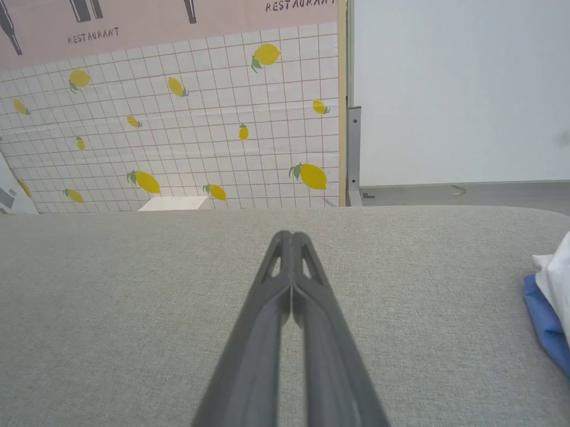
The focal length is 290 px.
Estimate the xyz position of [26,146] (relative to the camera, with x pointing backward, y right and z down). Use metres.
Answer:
(-1.060, -0.974, -0.254)

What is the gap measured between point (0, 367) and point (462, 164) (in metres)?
1.225

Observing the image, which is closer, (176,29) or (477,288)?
(477,288)

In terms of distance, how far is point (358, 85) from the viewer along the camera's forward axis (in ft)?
3.156

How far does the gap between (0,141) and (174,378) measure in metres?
1.379

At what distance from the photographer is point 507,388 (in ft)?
0.607

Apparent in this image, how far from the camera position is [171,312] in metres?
0.275

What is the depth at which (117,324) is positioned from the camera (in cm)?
26.8

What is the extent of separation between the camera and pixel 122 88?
2.932 feet

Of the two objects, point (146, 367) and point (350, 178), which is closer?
point (146, 367)

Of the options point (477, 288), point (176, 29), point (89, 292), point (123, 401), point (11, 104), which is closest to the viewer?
point (123, 401)

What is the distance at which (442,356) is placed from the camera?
0.687ft

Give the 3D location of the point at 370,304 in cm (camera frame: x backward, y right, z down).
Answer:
(-26.0, 7.6, 8.1)

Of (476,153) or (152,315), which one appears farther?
(476,153)

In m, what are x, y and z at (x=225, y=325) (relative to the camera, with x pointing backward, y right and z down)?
(-0.255, -0.051, 0.098)

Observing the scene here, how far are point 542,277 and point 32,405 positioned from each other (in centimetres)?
40.4

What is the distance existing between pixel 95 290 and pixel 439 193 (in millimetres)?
1134

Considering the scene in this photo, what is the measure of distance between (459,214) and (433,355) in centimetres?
24.2

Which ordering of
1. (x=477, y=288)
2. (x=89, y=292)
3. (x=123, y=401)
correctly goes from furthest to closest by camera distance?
(x=89, y=292) > (x=477, y=288) > (x=123, y=401)

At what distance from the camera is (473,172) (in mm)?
1046

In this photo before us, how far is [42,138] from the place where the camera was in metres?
1.032

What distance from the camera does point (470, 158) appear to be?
3.353ft

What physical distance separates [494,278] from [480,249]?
48 mm
